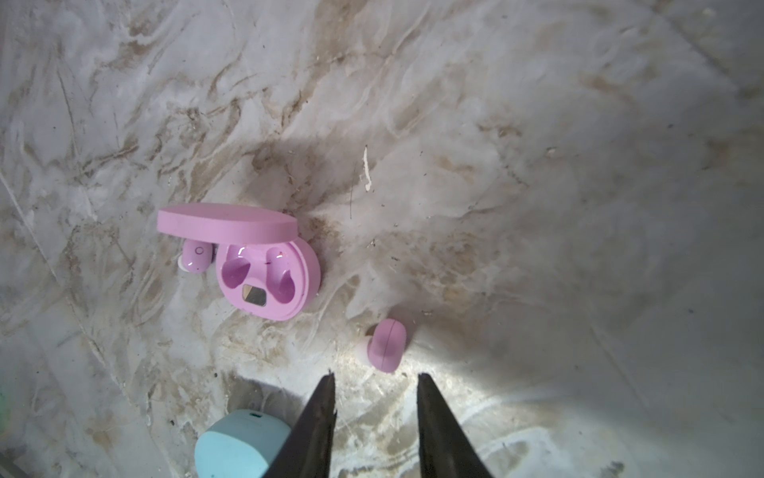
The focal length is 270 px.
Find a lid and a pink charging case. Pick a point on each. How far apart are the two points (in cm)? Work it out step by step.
Lid: pixel (203, 221), depth ~ 9.3 cm
Pink charging case: pixel (266, 263), depth ~ 13.1 cm
Difference in the image plane ~ 1.8 cm
Depth difference = 13.1 - 9.3 = 3.8 cm
Total distance = sqrt(difference in the image plane**2 + depth difference**2) = sqrt(1.8**2 + 3.8**2) = 4.2 cm
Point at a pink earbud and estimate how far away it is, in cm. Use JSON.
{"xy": [194, 259], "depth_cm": 15.7}
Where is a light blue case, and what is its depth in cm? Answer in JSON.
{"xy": [237, 449], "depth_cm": 13.5}
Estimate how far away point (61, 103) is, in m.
0.226
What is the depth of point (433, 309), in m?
0.118
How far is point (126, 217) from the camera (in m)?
0.201
